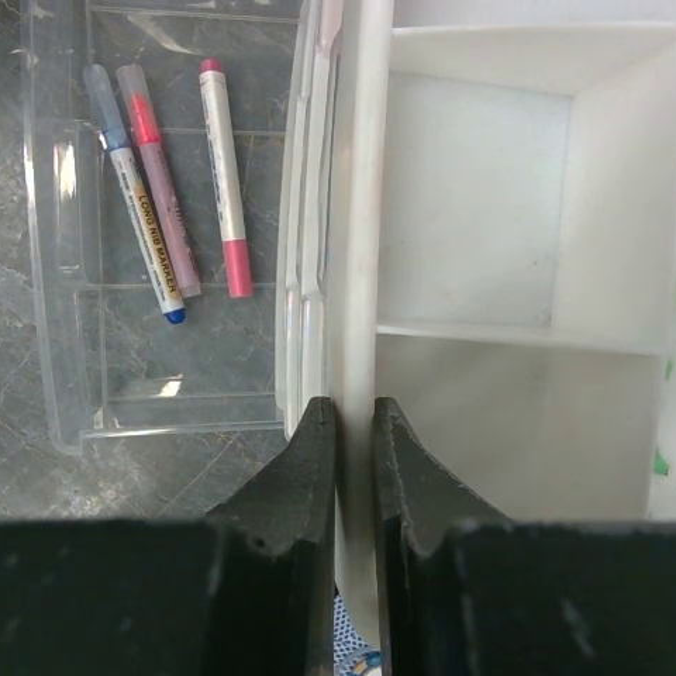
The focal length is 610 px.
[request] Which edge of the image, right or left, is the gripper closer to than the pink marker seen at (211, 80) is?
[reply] right
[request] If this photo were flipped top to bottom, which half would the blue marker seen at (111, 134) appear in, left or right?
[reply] left
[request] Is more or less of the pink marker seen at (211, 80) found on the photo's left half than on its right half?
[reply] more
